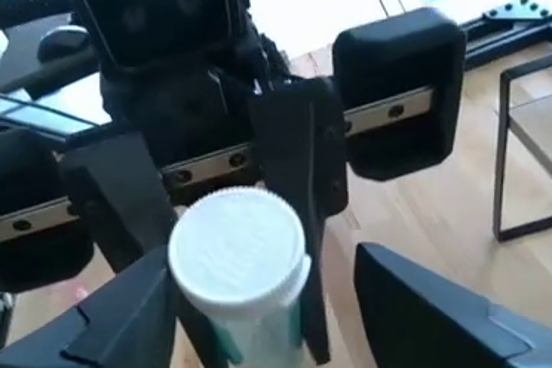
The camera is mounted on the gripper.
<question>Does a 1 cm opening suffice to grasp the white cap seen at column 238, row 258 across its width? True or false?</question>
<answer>False.</answer>
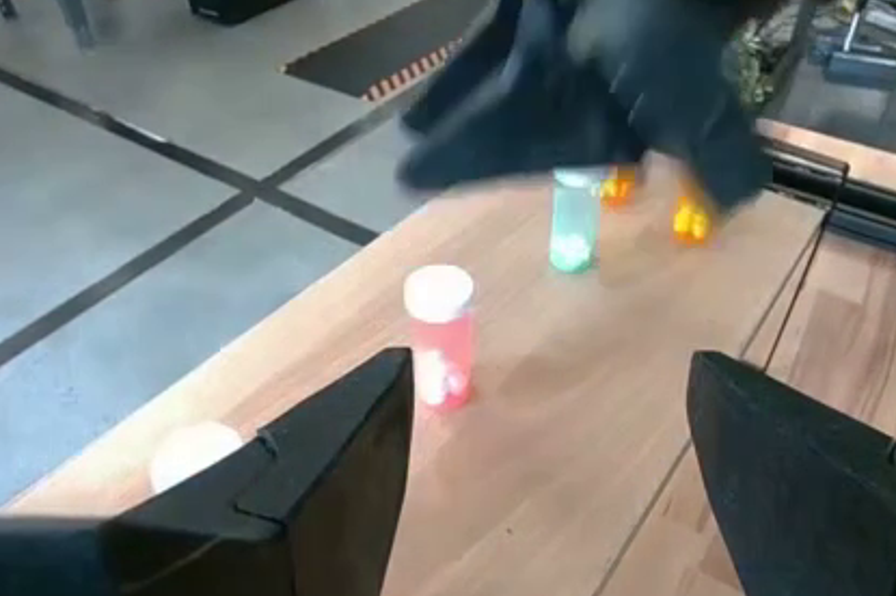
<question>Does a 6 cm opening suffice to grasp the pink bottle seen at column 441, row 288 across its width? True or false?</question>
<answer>True.</answer>
